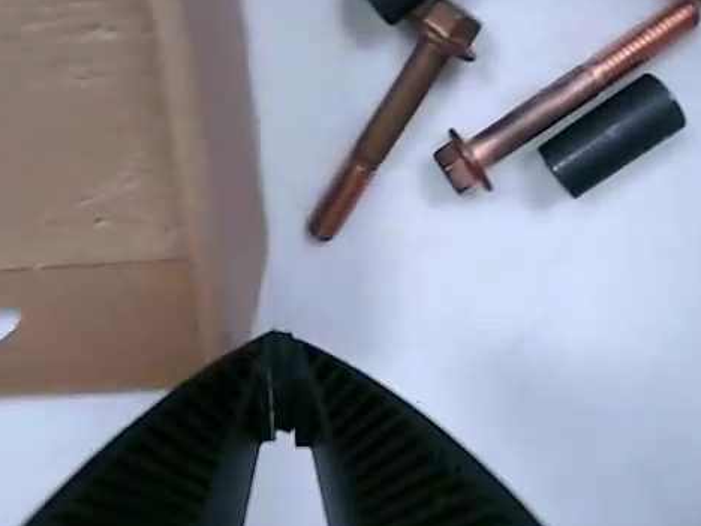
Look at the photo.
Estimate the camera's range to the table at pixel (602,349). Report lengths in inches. 9 in.
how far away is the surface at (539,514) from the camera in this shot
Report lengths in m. 0.26 m.
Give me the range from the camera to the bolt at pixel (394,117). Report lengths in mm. 192 mm.
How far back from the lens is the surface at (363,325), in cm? 23 cm.
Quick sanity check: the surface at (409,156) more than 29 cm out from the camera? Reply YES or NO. NO.
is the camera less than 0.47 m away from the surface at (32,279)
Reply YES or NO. YES.
